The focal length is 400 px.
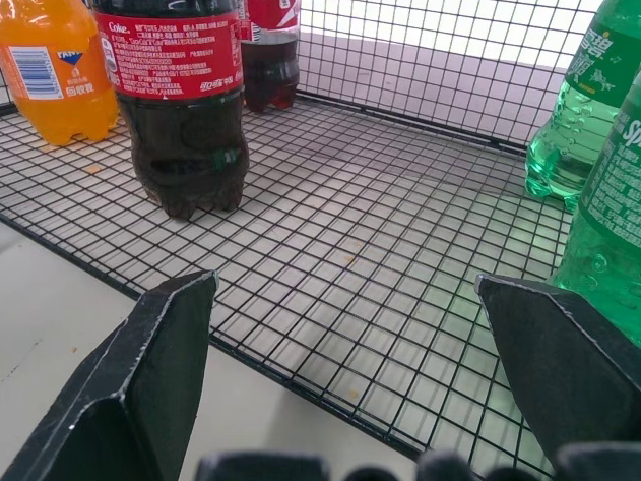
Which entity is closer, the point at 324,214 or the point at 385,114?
the point at 324,214

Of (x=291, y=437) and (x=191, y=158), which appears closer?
(x=291, y=437)

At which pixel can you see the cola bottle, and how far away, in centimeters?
(185, 108), 19.3 centimeters

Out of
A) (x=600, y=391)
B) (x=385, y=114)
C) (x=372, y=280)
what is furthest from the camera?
(x=385, y=114)

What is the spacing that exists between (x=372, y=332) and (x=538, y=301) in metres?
0.10

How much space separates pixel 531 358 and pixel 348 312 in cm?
10.6

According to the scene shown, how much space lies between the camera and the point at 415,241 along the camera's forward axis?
229mm

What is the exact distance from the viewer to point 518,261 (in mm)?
220

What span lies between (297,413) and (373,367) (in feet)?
0.12

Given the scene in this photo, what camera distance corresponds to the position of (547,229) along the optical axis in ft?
0.80

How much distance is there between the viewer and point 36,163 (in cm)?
27.2

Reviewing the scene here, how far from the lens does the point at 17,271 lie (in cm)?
18.8

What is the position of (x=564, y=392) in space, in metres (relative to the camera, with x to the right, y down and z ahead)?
(0.044, 0.027, 0.072)

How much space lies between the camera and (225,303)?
18.1 cm

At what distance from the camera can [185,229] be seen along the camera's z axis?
0.22m

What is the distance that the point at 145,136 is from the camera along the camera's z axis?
201 mm

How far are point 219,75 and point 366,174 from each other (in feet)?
0.42

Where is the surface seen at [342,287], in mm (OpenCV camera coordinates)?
(11, 23, 194)
